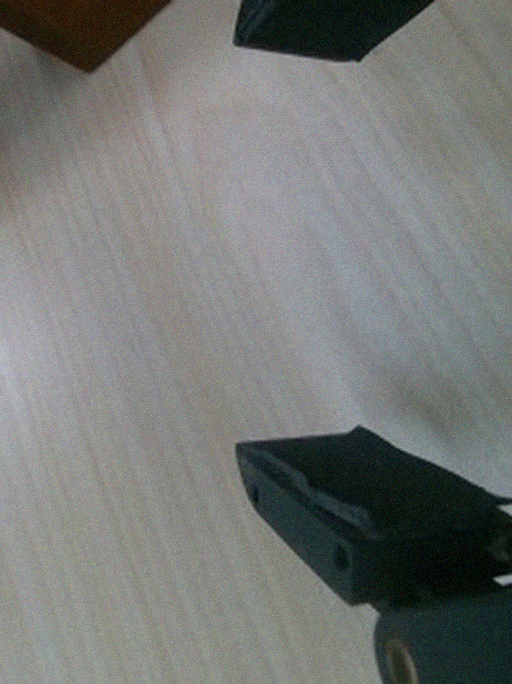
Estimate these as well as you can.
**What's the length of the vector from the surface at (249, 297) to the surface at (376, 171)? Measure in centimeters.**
4.3 cm.

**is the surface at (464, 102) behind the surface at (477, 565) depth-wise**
Yes.

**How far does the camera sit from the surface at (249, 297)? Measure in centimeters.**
14.4 cm.

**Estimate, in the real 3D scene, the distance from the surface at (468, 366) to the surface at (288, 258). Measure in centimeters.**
4.9 cm.

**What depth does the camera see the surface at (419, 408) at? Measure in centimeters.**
12.7 cm.

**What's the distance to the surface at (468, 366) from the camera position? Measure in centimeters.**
12.2 cm.

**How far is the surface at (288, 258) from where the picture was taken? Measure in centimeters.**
13.9 cm.

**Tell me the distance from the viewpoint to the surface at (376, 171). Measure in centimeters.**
12.8 cm.

